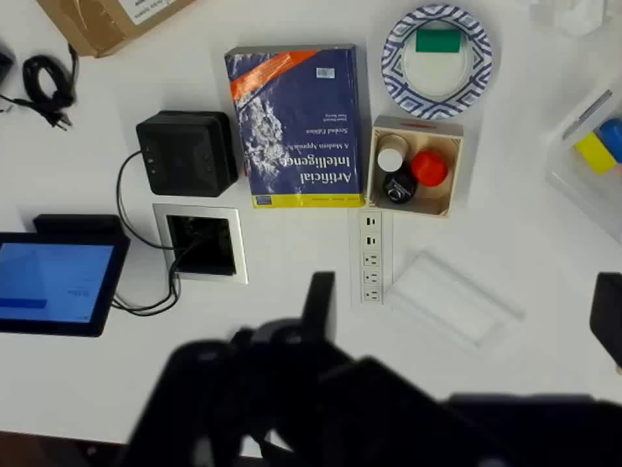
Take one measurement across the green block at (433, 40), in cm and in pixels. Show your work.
Physical span: about 6.3 cm
Opposite edges: (416, 40), (463, 40)
Span in the image = 463 - 416 = 47 px
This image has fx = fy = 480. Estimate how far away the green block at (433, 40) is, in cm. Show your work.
Distance = focal length * physical span / span in the image = 480 * 6.3 / 47 = 64.3 cm
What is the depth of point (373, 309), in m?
0.91
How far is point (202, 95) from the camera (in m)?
0.75
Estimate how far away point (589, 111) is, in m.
0.69
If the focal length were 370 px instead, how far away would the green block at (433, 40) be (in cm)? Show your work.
Distance = focal length * physical span / span in the image = 370 * 6.3 / 47 = 49.6 cm
